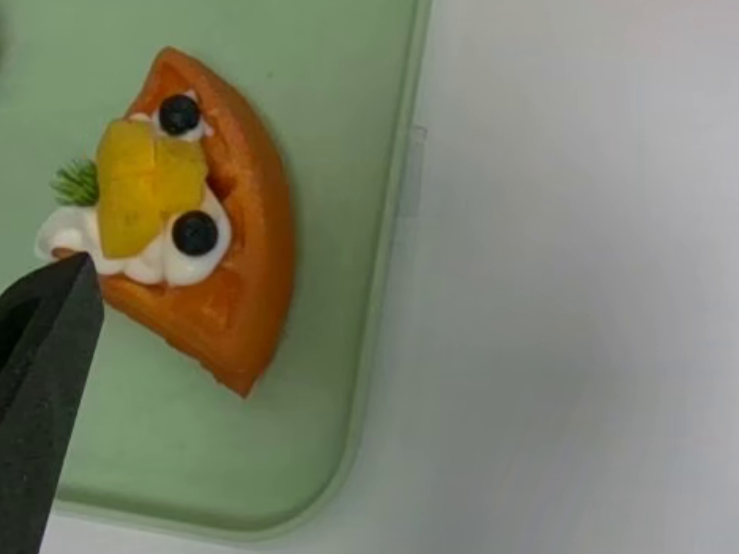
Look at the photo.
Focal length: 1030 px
1. Guess how far pixel 190,305 is from the lens. Report lengths in m. Reply in plain English.
Depth: 0.306 metres.
2. Tell me which of pixel 513,482 and pixel 11,229 sits nearer to the lens. Reply in plain English.
It's pixel 513,482.
3. How far from pixel 594,242 is pixel 190,305? Report lengths in m. Reply in plain English.
About 0.125 metres apart.
